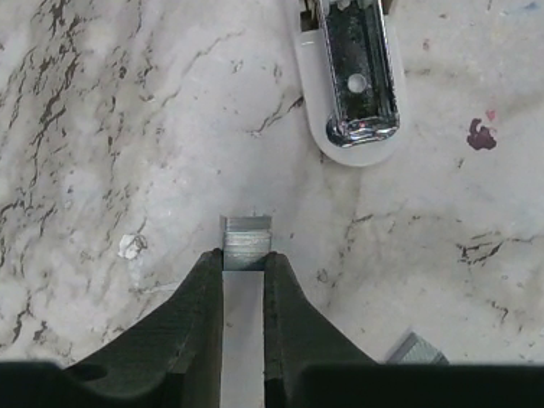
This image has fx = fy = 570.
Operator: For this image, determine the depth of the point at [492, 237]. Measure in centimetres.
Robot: 16.6
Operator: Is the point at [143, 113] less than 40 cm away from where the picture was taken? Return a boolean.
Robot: true
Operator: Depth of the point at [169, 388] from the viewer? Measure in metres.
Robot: 0.067
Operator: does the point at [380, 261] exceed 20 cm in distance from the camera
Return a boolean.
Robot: false
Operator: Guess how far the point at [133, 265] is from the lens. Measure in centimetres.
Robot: 16.6
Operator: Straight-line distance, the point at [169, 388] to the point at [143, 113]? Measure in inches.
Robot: 4.2
